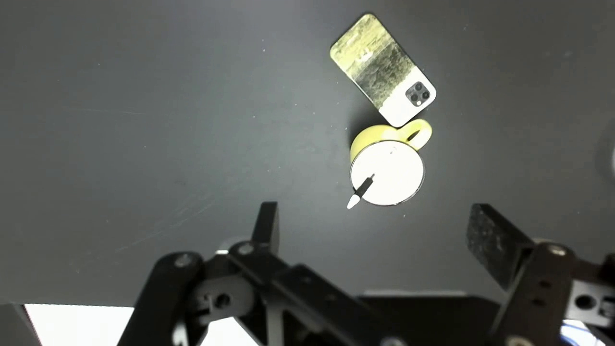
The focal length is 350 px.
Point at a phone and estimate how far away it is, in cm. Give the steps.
Location: (368, 54)
Endpoints: (347, 30), (417, 113)
Apparent size = sqrt((417 - 347)^2 + (113 - 30)^2) = 109 px
Actual size ≈ 14.9 cm
Distance = focal length * actual size / apparent size = 350 * 14.9 / 109 = 47.8 cm
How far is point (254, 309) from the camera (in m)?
0.12
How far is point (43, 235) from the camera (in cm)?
63.5
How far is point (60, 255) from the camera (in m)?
0.65
